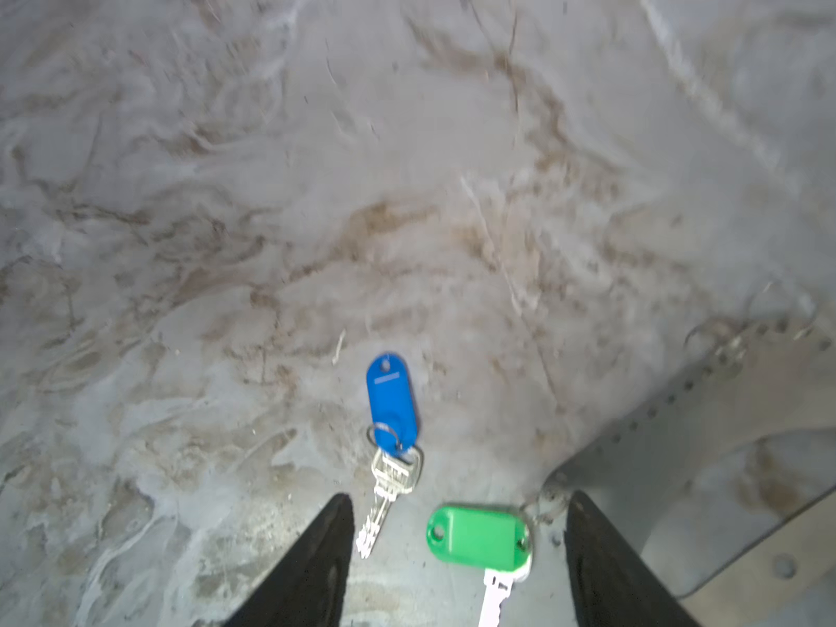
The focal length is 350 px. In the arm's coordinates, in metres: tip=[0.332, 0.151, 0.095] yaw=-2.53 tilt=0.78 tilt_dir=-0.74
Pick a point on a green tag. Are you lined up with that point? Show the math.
Green tag: pixel (483, 538)
Going straight down, the gripper lands at: (491, 471)
Gap right in the picture ≈ -0.004 m
Gap up in the picture ≈ -0.027 m
Picture right, in the arm's axes = (cos(yaw), sin(yaw)) = (cos(-2.53), sin(-2.53)) = (-0.819, -0.574)
Picture up, in the arm's axes = (-sin(yaw), cos(yaw)) = (0.574, -0.819)
Move = gap right · picture right + gap up · picture up = -0.004 · (-0.819, -0.574) + (-0.027) · (0.574, -0.819) = (-0.012, 0.024) m
Goal = tip + move = (0.332, 0.151) + (-0.012, 0.024) = (0.320, 0.175) m
Distance to move = √((-0.012)² + 0.024²) = 0.027 m
Lined up (within 0.02 m)? 0.027 ≥ 0.02, so no
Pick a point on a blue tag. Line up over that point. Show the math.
Blue tag: pixel (392, 406)
Going straight down, the gripper lands at: (491, 471)
Gap right in the picture ≈ -0.050 m
Gap up in the picture ≈ 0.029 m
Picture right, in the arm's axes = (cos(yaw), sin(yaw)) = (cos(-2.53), sin(-2.53)) = (-0.819, -0.574)
Picture up, in the arm's axes = (-sin(yaw), cos(yaw)) = (0.574, -0.819)
Move = gap right · picture right + gap up · picture up = -0.050 · (-0.819, -0.574) + 0.029 · (0.574, -0.819) = (0.058, 0.005) m
Goal = tip + move = (0.332, 0.151) + (0.058, 0.005) = (0.390, 0.156) m
Distance to move = √(0.058² + 0.005²) = 0.058 m
Already lined up (within 0.02 m)? 0.058 ≥ 0.02, so no
